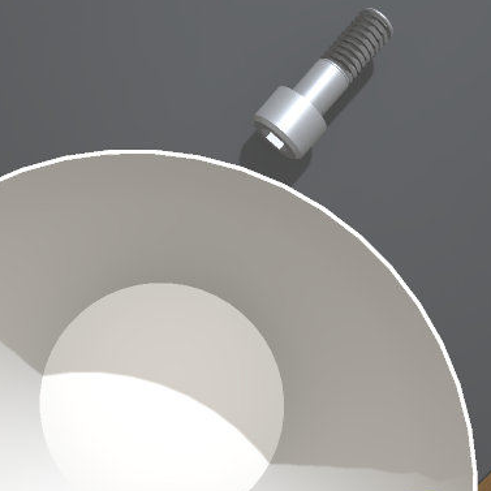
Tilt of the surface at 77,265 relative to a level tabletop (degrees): 63°
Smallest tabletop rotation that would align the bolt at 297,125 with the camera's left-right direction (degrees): 49°
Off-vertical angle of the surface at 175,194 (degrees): 23°
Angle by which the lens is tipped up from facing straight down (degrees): 4°
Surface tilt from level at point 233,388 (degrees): 0°
